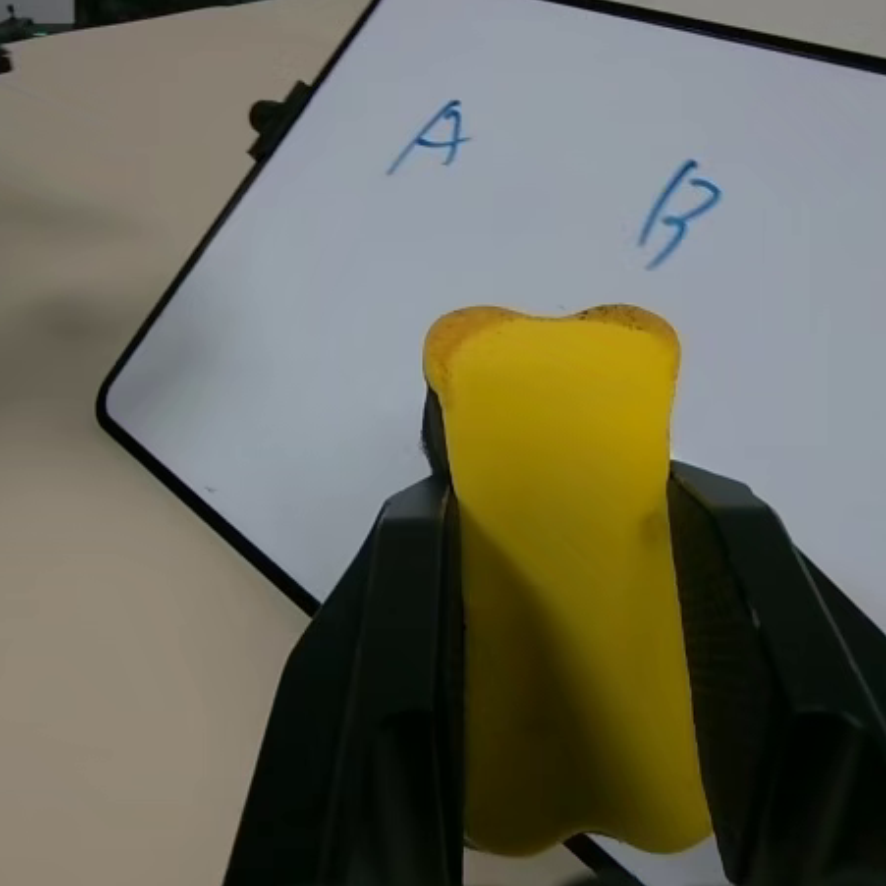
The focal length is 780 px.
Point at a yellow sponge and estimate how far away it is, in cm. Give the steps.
Location: (556, 407)
Opposite edges: (549, 318), (583, 832)
Span in pixels = √((583 - 549)² + (832 - 318)²) = 515 px
Real span ≈ 6.2 cm
Depth = focal length · real span / span in pixels = 780 · 6.2 / 515 = 9.4 cm
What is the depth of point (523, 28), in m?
0.228
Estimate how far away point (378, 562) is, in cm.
7.5
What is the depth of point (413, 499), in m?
0.090
